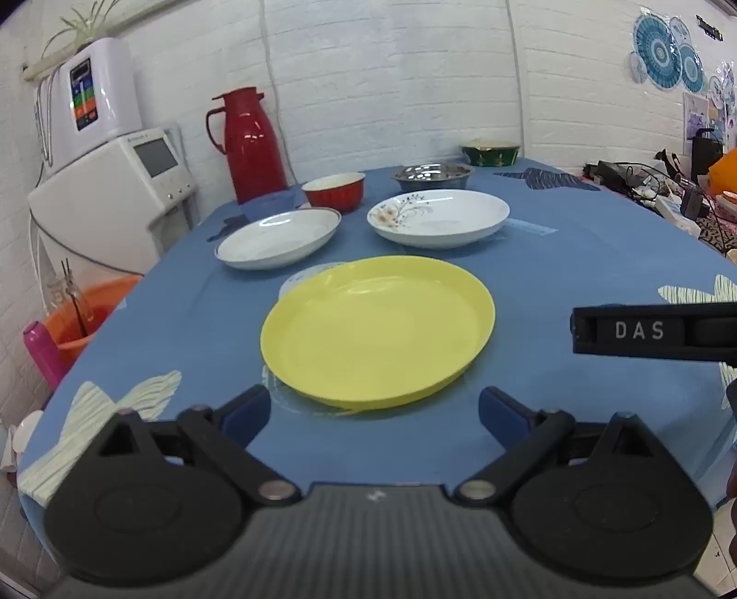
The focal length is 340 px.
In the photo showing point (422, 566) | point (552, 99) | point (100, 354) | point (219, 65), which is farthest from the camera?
point (552, 99)

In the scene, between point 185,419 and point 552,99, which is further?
point 552,99

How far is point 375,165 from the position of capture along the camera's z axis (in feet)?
2.851

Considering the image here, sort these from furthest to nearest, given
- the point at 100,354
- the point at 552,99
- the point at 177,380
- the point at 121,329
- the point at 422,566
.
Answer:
the point at 552,99 → the point at 121,329 → the point at 100,354 → the point at 177,380 → the point at 422,566

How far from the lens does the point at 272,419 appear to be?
20.9 cm

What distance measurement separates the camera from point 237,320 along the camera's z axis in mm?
318

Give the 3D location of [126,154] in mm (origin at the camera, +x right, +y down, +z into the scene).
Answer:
(-557, -332, 543)

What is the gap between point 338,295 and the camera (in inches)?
12.81

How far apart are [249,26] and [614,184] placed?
1094 mm

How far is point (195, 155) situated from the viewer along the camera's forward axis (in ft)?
2.567

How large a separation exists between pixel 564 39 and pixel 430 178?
74.2cm

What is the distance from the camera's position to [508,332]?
249 mm

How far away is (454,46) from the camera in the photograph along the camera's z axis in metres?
0.706

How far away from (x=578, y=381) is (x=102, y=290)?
0.988 m

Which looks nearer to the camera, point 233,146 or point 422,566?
point 422,566

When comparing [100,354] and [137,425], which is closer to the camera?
[137,425]

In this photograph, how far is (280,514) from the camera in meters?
0.051

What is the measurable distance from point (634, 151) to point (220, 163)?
1343 millimetres

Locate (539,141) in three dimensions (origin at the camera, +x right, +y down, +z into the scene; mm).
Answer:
(472, -490, 858)

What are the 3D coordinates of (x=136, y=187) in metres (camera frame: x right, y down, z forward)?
(-0.544, -0.264, 0.587)

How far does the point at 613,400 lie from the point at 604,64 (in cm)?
114.1

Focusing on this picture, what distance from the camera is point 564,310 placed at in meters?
0.260

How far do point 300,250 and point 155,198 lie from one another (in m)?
0.506
